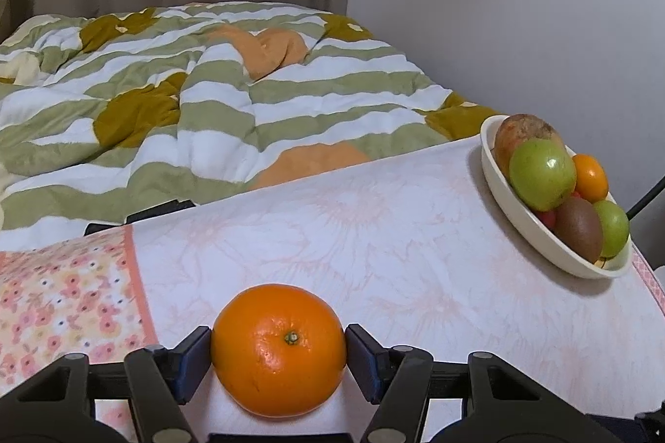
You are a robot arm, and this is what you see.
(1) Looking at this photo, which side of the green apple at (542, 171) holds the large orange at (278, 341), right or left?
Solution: left
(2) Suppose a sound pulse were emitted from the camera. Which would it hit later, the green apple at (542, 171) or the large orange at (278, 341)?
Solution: the green apple
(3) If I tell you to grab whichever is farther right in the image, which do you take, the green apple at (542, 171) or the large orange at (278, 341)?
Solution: the green apple
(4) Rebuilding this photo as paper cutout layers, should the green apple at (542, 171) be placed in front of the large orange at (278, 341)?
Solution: no
